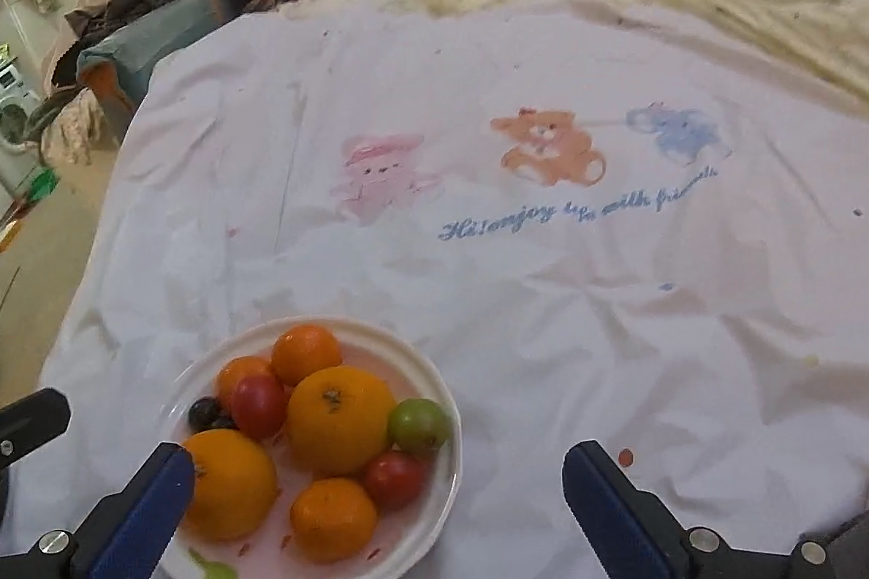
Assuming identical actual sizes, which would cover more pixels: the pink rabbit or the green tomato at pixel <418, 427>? the green tomato
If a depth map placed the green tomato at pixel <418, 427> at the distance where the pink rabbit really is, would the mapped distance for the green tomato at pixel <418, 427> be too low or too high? too high
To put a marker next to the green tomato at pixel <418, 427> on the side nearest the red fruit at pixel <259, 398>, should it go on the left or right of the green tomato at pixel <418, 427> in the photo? left
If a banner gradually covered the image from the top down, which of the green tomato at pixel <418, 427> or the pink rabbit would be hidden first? the pink rabbit
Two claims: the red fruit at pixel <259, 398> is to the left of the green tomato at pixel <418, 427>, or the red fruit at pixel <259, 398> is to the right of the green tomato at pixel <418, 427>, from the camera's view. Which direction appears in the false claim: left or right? right
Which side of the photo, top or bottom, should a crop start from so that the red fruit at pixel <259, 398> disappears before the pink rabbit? bottom
